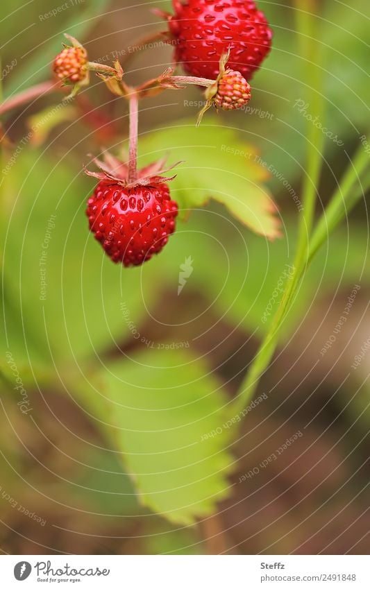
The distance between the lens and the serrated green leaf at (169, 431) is 16 cm.
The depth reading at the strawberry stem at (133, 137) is 11 cm.
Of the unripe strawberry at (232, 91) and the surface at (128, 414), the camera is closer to the unripe strawberry at (232, 91).
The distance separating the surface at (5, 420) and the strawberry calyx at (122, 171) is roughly 7 cm.
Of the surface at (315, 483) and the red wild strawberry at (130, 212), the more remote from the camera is the surface at (315, 483).
